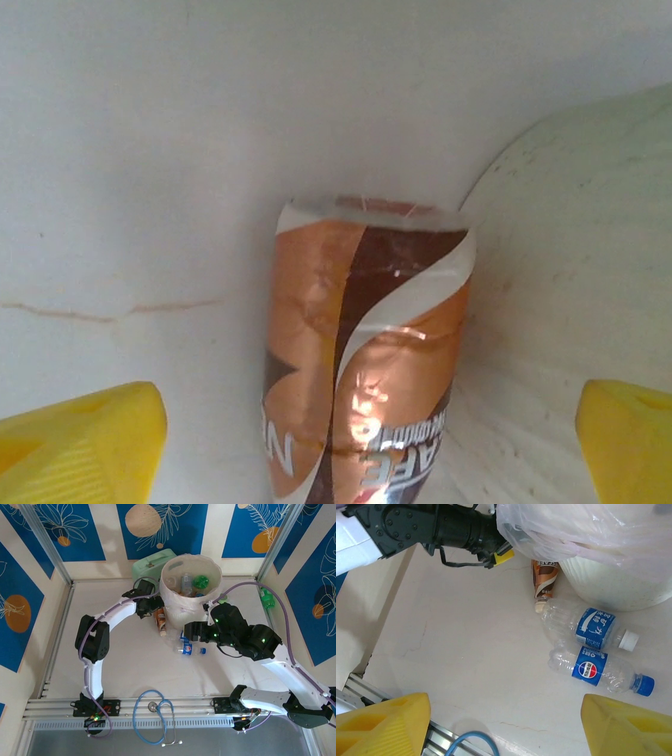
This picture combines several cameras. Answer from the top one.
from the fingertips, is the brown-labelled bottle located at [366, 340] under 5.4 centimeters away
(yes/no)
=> yes
